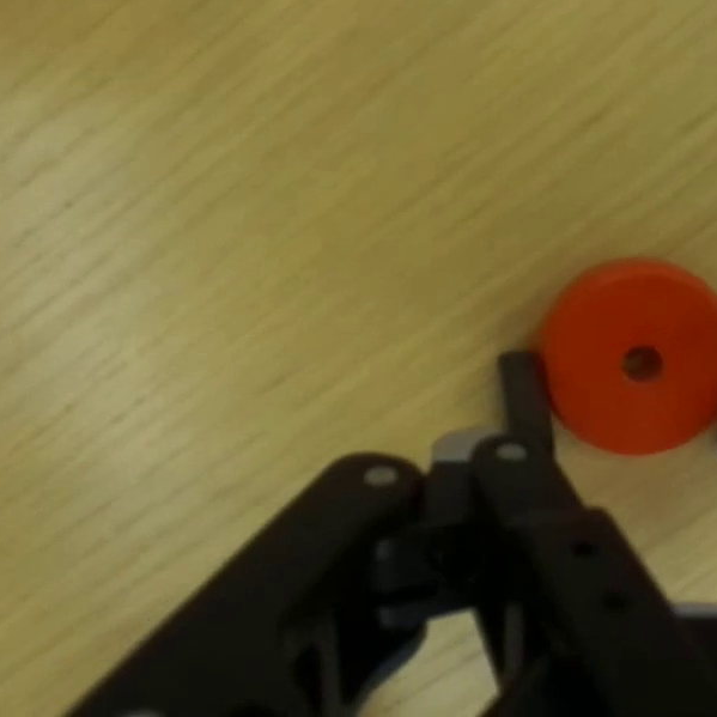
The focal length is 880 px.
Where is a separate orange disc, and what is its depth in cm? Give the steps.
Position in the image: (637, 338)
Endpoints: (620, 260), (661, 450)
Size in the image = sqrt((661 - 620)^2 + (450 - 260)^2) = 194 px
Real size: about 3.7 cm
Distance from the camera = focal length * real size / size in the image = 880 * 3.7 / 194 = 16.8 cm
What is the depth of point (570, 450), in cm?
17.5
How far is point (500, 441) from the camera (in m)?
0.128
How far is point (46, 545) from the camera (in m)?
0.179
